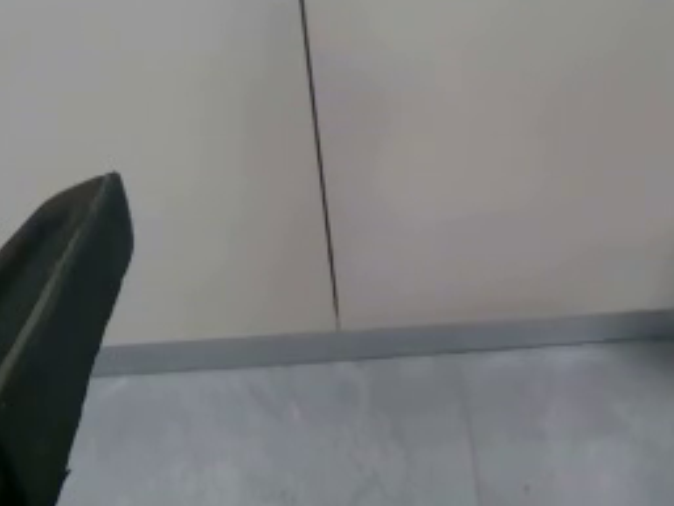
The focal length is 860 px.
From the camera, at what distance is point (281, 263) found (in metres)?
0.751

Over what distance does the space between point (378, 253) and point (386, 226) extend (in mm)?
32

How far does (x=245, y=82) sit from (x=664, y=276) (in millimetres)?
429

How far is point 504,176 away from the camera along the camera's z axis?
2.268ft

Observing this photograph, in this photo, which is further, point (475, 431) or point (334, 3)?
point (475, 431)

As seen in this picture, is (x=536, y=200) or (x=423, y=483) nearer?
(x=536, y=200)

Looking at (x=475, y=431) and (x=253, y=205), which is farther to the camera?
(x=475, y=431)

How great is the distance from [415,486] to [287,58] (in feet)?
1.424

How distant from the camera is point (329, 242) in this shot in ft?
2.412

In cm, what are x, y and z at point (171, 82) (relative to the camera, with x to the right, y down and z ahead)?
(-11.7, -12.1, 61.4)

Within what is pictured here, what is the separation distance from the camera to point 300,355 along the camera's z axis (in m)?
0.916

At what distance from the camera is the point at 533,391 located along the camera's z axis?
0.883 meters

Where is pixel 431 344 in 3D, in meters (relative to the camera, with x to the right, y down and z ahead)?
(0.101, 0.097, 0.911)

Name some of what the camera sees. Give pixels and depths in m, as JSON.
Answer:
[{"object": "cabinet doors", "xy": [607, 19], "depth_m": 0.592}, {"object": "floor", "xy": [420, 465], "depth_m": 0.836}]

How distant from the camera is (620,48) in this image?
0.608 metres

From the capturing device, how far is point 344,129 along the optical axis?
25.63 inches

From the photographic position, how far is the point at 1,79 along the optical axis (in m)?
0.606

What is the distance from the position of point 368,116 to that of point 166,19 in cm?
16.1
